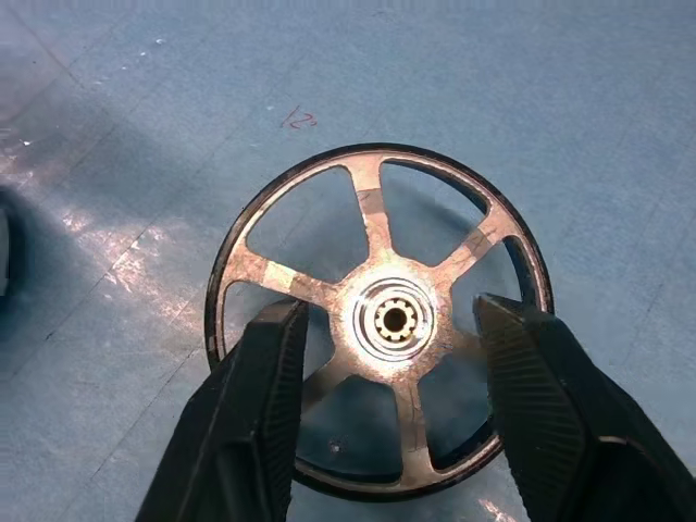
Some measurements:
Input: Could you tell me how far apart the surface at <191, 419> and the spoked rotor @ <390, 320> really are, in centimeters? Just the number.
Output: 5.0
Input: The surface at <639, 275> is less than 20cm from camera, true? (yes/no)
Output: yes
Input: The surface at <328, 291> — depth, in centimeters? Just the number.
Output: 10.1
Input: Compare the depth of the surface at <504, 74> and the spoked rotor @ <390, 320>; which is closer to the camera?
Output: spoked rotor @ <390, 320>
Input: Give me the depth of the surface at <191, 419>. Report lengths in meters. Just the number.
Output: 0.065
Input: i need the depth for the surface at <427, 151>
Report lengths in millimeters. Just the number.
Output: 106
